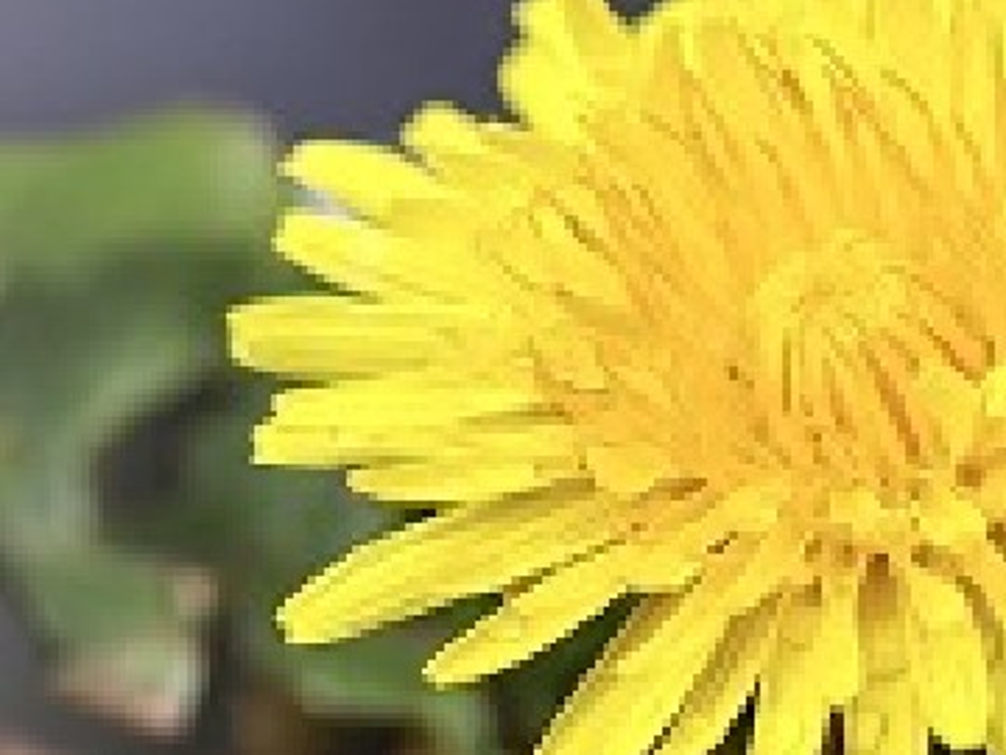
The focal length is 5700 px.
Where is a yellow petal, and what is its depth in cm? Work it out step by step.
Position in the image: (445, 563)
Opposite edges: (278, 619), (607, 507)
Size in the image = sqrt((607 - 278)^2 + (619 - 507)^2) = 348 px
Physical size: about 1.2 cm
Distance from the camera = focal length * physical size / size in the image = 5700 * 1.2 / 348 = 19.7 cm
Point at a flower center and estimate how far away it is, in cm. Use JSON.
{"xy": [848, 359], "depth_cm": 19.1}
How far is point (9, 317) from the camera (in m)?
0.281
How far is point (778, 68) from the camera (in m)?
0.199
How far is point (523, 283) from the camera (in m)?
0.196
